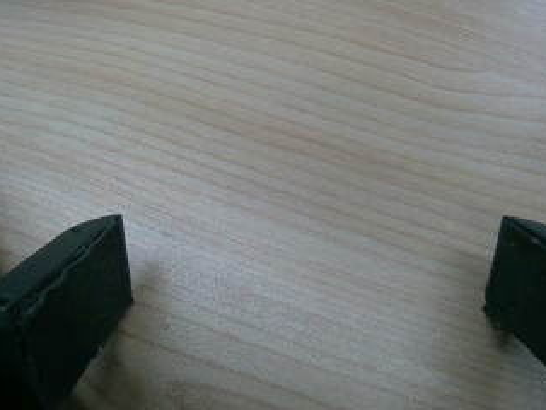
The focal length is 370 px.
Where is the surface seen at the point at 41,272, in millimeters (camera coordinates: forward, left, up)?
(60, 38, -11)

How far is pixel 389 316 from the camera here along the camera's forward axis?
93 millimetres

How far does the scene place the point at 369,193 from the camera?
0.355 ft

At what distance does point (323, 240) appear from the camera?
102 millimetres

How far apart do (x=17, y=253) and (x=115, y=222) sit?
43mm

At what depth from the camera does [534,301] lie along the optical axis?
0.241ft

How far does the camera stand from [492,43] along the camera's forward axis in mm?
136

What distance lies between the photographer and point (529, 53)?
0.439ft

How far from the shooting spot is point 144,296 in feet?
0.311

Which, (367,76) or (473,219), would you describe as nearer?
(473,219)

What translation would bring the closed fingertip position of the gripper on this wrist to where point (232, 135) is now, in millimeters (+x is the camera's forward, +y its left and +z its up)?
(5, 22, 30)

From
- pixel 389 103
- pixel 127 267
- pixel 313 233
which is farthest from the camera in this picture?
pixel 389 103

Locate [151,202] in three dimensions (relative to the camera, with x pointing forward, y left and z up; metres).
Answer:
(0.107, 0.035, 0.001)

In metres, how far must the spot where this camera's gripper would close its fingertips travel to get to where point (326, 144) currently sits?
0.029

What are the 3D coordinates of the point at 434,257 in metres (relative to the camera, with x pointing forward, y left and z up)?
(0.100, -0.044, -0.014)

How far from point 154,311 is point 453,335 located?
75 mm

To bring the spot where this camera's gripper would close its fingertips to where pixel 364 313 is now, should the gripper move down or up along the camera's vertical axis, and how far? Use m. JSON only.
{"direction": "down", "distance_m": 0.019}

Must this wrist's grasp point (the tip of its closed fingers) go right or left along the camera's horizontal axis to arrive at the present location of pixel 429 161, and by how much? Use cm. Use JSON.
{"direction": "right", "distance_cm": 3.9}

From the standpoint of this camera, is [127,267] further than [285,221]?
No

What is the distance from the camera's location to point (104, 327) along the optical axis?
0.074 m

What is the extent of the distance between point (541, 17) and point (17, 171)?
194 mm

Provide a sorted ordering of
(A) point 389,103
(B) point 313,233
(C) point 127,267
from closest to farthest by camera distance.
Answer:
(C) point 127,267, (B) point 313,233, (A) point 389,103

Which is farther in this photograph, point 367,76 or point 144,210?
point 367,76

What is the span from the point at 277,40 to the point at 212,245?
8.2 centimetres

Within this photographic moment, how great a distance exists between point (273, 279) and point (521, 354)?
6.3cm

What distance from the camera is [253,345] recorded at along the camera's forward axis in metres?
0.090

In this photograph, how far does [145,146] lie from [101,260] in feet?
0.172
